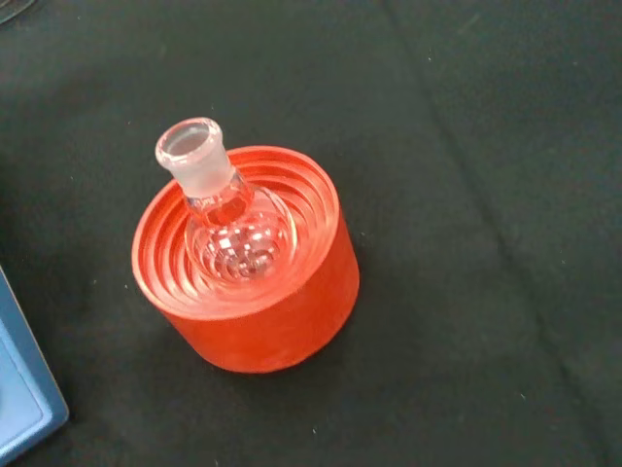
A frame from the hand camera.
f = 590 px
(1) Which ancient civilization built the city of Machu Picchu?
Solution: Machu Picchu was built by the Inca civilization.
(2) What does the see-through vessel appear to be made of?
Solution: Clear glass
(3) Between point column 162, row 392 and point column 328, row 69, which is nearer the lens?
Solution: Point column 162, row 392
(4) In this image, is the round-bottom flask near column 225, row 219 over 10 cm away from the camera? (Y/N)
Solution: Y
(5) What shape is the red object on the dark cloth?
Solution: It is a short, wide cylinder with a stepped, bowl-like hollow in the top.
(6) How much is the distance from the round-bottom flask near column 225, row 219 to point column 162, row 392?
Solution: Around 9.1 cm
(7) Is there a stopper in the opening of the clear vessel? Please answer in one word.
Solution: No
